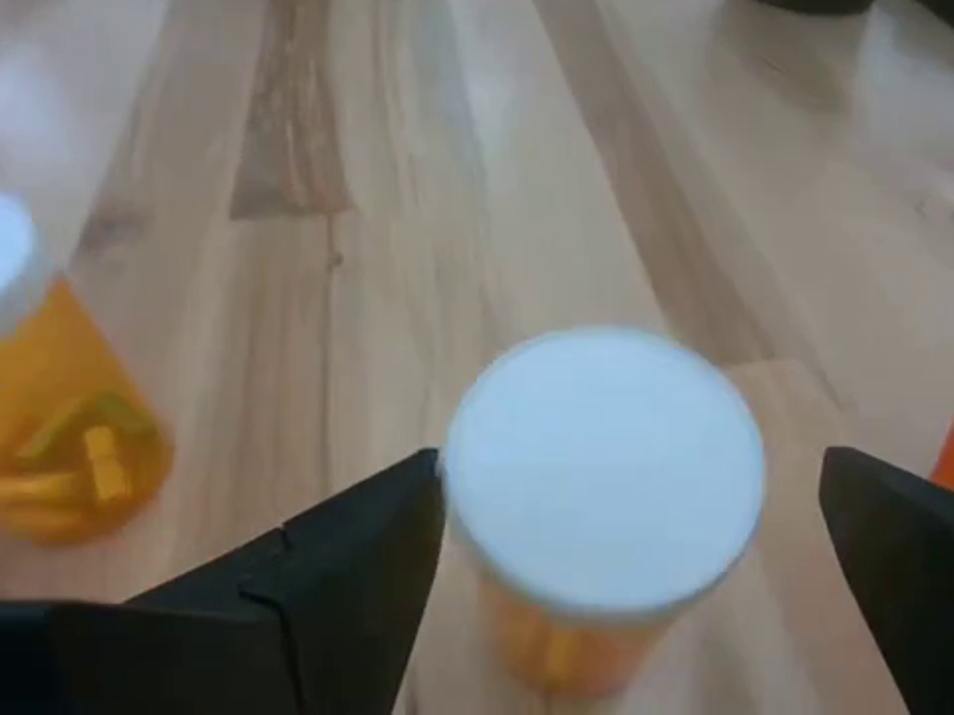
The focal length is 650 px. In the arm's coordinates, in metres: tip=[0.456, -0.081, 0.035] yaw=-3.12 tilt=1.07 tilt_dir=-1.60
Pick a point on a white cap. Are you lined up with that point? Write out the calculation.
White cap: at (601, 457)
Where the gripper would land if lowered straight down: (638, 473)
Gap right in the image ≈ -0.008 m
Gap up in the image ≈ -0.009 m (measured in the arm's xy plane; from this camera angle, the point appears above the landing spot)
Image right, in the arm's axes = (cos(yaw), sin(yaw)) = (cos(-3.12), sin(-3.12)) = (-1.000, -0.022)
Image up, in the arm's axes = (-sin(yaw), cos(yaw)) = (0.022, -1.000)
Move = gap right · image right + gap up · image up = -0.008 · (-1.000, -0.022) + (-0.009) · (0.022, -1.000) = (0.008, 0.009) m
Goal = tip + move = (0.456, -0.081) + (0.008, 0.009) = (0.464, -0.072) m
Distance to move = √(0.008² + 0.009²) = 0.012 m
Lined up (within 0.02 m)? 0.012 < 0.02, so yes
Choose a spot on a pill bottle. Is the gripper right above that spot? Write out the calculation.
Pill bottle: at (52, 445)
Where the gripper would land if lowered straight down: (638, 473)
Gap right in the image ≈ -0.111 m
Gap up in the image ≈ 0.011 m
Image right, in the arm's axes = (cos(yaw), sin(yaw)) = (cos(-3.12), sin(-3.12)) = (-1.000, -0.022)
Image up, in the arm's axes = (-sin(yaw), cos(yaw)) = (0.022, -1.000)
Move = gap right · image right + gap up · image up = -0.111 · (-1.000, -0.022) + 0.011 · (0.022, -1.000) = (0.111, -0.009) m
Goal = tip + move = (0.456, -0.081) + (0.111, -0.009) = (0.567, -0.090) m
Distance to move = √(0.111² + (-0.009)²) = 0.111 m
Lined up (within 0.02 m)? 0.111 ≥ 0.02, so no
